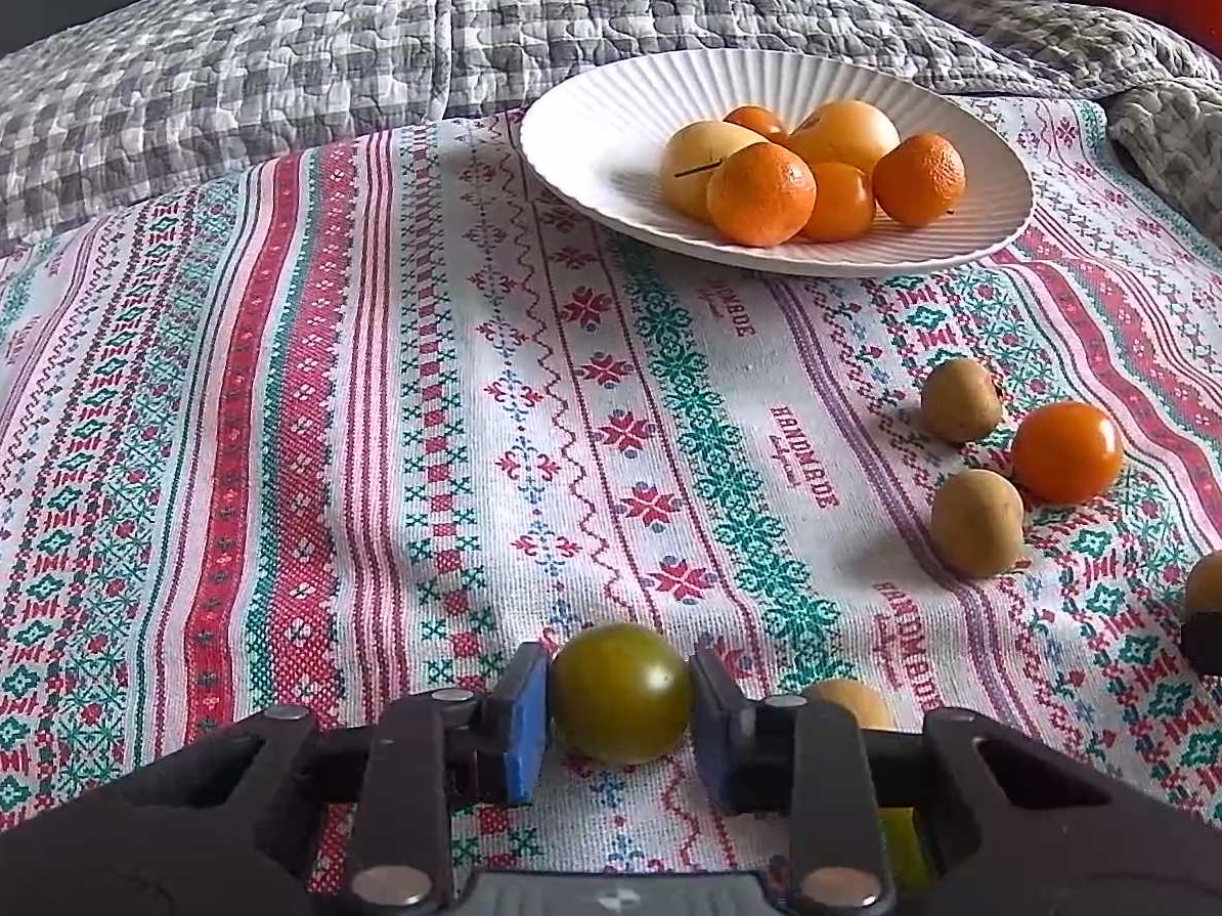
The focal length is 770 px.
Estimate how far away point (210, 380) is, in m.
0.239
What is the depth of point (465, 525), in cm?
19.4
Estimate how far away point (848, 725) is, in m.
0.094
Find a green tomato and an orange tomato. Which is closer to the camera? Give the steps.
Green tomato: pixel (620, 691), depth ~ 13.7 cm
Orange tomato: pixel (1070, 446), depth ~ 19.2 cm
Depths: 13.7 < 19.2
Closer: green tomato
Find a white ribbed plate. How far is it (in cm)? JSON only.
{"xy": [598, 132], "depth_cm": 30.5}
